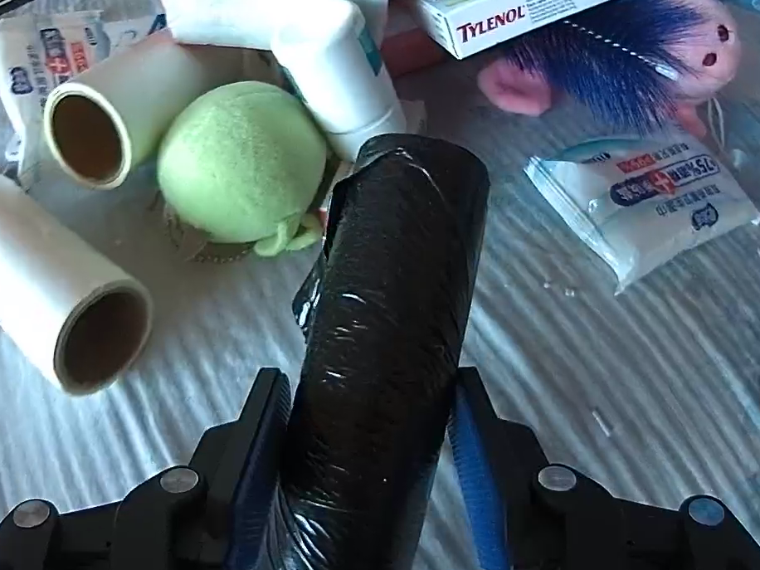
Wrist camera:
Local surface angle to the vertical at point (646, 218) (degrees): 71 deg
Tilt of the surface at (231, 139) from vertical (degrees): 63 deg
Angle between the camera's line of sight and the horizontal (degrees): 59 deg
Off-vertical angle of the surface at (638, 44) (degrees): 35 deg
